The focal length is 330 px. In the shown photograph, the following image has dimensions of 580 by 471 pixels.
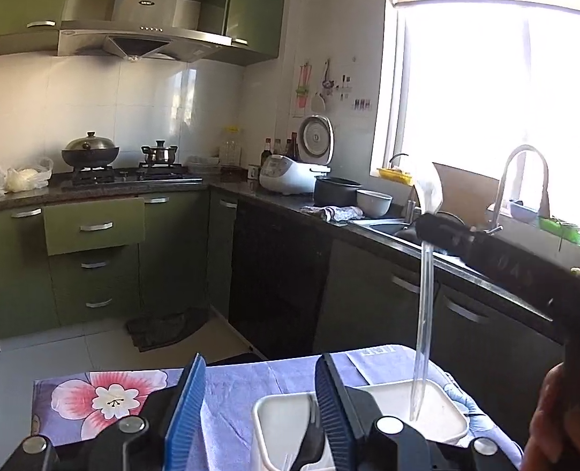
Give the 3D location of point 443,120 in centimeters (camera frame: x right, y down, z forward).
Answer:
(75.3, -58.1, 142.9)

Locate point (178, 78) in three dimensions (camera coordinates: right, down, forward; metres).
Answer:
(-0.719, -1.095, 1.973)

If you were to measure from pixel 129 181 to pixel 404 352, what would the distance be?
1.477m

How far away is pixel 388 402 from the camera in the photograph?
0.691ft

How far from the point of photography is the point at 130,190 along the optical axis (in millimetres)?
1439

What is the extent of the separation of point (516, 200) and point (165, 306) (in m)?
1.830

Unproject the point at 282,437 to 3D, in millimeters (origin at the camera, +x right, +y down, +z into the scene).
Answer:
(-3, 131, 187)

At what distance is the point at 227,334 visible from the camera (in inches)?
69.00

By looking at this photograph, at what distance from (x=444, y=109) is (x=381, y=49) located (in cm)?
44.8

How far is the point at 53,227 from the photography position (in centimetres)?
115.4

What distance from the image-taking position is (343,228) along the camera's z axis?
1052 millimetres

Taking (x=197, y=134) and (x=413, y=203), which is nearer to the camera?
(x=413, y=203)

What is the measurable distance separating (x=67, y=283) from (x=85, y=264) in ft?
0.482

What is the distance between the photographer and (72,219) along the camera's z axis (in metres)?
1.208

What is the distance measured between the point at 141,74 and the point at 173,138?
0.510 meters

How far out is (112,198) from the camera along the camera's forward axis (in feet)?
4.457

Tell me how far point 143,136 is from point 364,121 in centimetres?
135.8

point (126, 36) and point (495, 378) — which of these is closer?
point (495, 378)

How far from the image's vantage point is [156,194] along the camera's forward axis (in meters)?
1.537

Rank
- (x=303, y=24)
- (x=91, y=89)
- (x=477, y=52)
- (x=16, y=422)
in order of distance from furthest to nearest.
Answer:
1. (x=303, y=24)
2. (x=91, y=89)
3. (x=477, y=52)
4. (x=16, y=422)

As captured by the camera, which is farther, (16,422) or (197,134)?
(197,134)

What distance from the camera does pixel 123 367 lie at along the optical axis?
1.328 m

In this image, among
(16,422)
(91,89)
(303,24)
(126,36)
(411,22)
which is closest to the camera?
(16,422)
